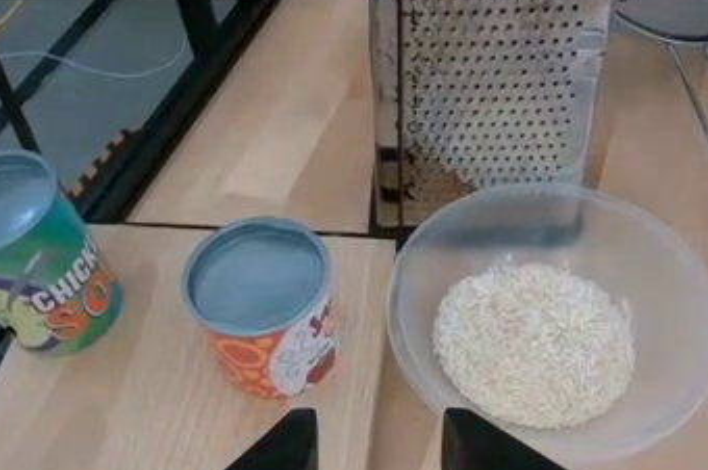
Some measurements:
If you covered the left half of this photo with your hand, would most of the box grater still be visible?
yes
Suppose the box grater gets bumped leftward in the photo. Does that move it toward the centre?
yes
